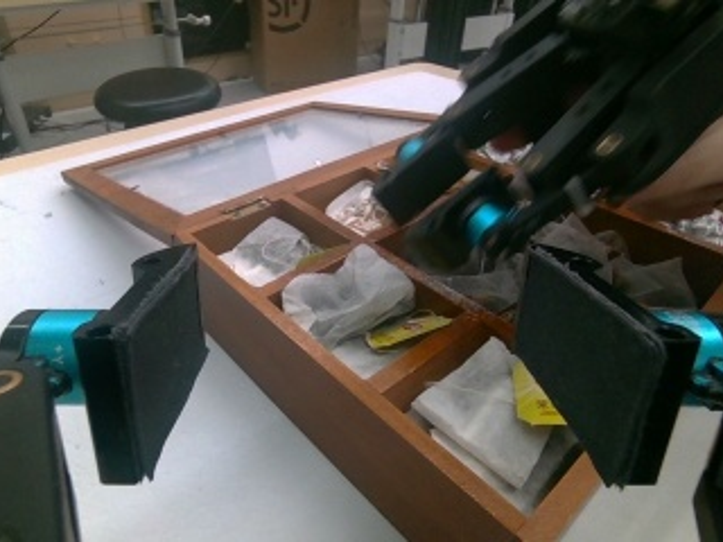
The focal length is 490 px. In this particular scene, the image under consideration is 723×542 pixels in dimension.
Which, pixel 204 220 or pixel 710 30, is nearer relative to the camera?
pixel 710 30

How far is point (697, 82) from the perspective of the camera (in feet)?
0.505

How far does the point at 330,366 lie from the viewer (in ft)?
0.558

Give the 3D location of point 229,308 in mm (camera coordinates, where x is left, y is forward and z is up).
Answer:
(59, 214, -17)

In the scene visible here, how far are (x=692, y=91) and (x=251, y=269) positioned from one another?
17.9 centimetres

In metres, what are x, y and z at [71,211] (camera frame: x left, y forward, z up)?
(0.213, 0.341, 0.044)

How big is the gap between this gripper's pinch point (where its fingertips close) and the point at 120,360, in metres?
0.057

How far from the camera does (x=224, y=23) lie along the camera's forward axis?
95.33 inches

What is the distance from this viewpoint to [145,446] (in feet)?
0.239

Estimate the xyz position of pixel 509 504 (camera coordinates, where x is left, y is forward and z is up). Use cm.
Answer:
(-4.0, 13.6, -6.3)

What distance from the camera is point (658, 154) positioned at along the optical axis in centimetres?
15.9

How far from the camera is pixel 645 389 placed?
7.3 cm

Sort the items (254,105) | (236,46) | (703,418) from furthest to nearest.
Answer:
1. (236,46)
2. (254,105)
3. (703,418)

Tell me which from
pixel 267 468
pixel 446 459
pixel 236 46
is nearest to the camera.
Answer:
pixel 446 459

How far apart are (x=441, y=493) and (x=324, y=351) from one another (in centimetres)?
6.0

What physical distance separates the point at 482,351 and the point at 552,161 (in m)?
0.071

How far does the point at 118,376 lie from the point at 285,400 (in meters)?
0.145

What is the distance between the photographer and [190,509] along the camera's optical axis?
0.581 ft

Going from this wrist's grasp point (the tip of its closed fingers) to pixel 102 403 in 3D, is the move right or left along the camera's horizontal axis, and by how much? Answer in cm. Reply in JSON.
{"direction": "left", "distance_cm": 3.7}

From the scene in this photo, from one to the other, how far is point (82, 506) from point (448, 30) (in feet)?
4.933

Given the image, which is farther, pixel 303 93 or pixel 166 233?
pixel 303 93

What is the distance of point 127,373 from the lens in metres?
0.068

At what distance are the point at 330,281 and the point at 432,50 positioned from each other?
4.716 ft

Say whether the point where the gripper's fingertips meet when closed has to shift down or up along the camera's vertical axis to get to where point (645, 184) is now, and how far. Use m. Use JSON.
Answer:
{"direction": "up", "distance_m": 0.030}

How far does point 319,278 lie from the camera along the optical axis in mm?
210

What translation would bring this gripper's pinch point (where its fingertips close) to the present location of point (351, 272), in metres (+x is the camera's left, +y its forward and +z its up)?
(0.004, 0.103, 0.001)

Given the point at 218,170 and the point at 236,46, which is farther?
the point at 236,46
